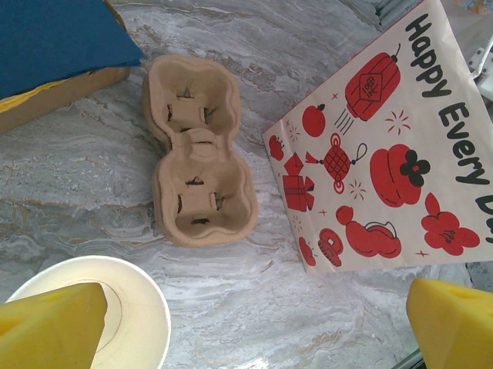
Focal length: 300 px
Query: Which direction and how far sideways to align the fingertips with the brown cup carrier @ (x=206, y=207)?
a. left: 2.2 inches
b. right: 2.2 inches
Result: a
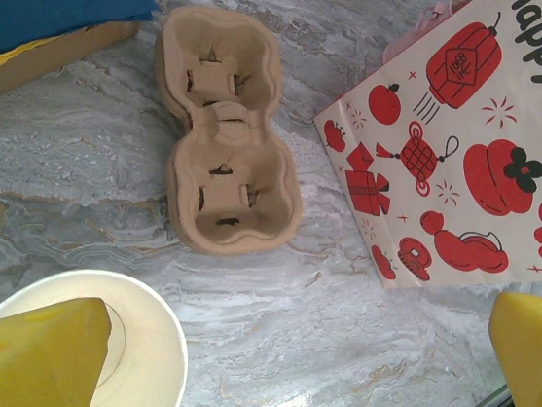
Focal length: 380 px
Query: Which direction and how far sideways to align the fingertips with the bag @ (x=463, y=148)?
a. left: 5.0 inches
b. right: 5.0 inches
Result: b
